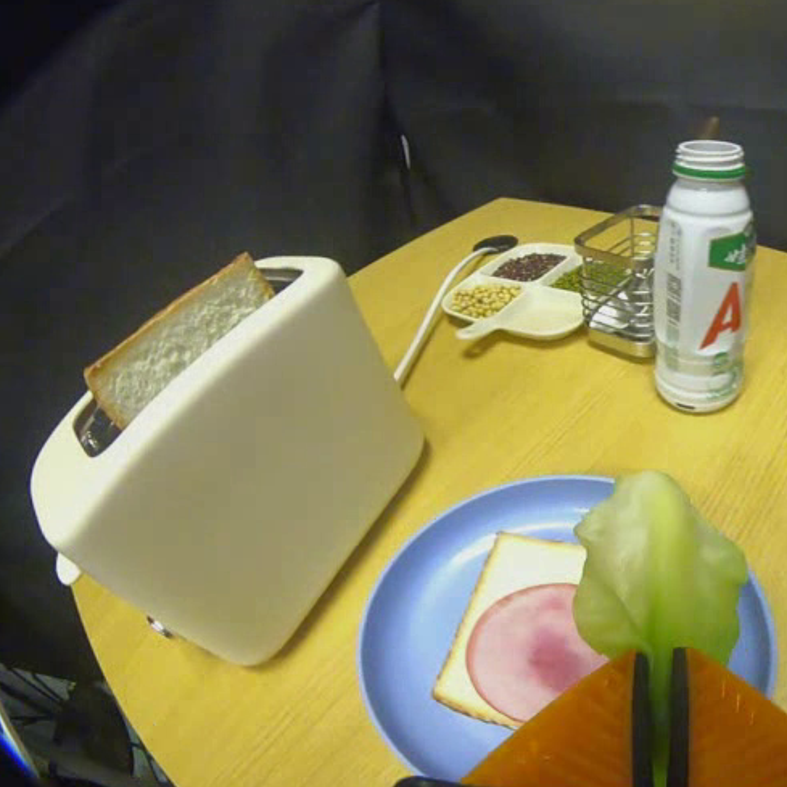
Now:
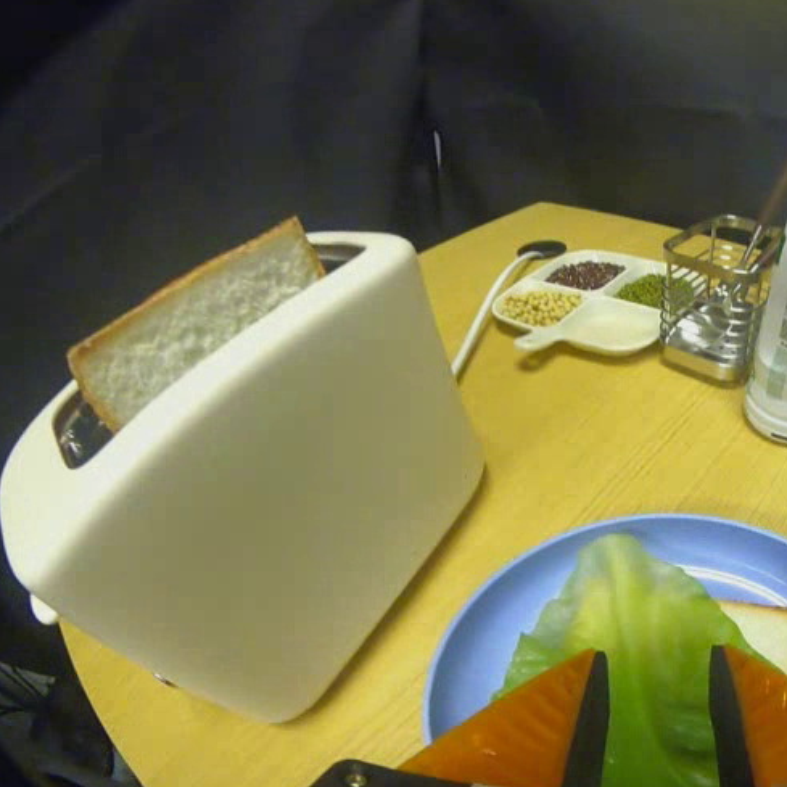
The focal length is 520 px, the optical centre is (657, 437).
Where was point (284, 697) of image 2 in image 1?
[258, 642]
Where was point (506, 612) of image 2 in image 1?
[430, 564]
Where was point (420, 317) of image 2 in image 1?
[352, 326]
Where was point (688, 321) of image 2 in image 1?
[606, 305]
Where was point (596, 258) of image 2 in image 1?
[540, 250]
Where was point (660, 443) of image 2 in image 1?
[577, 417]
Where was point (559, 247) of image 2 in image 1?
[511, 241]
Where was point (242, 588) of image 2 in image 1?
[222, 542]
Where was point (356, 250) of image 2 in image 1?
[297, 273]
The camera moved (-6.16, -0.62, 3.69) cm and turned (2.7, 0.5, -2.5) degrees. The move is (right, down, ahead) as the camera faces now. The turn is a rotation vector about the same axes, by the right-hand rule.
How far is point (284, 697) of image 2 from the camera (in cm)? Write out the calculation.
Match in image 1: (258, 642)
Lens distortion: too large to triangulate
Depth by eye ≈ 15.5 cm
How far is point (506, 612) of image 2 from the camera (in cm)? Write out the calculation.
Match in image 1: (430, 564)
Lens distortion: too large to triangulate
Depth by eye ≈ 21.4 cm
